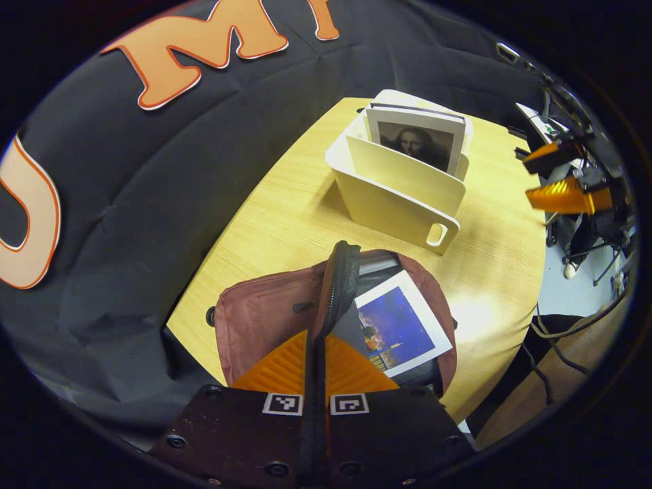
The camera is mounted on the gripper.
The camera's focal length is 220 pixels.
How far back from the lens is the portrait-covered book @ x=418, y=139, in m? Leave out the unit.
0.305
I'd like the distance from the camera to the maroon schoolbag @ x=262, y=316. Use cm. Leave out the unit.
31.5
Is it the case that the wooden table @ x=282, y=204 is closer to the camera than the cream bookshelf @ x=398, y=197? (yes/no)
no
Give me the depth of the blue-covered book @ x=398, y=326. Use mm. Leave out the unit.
297
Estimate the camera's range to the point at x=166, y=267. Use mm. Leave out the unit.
375
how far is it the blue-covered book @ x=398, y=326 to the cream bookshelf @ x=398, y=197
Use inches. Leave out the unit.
8.6
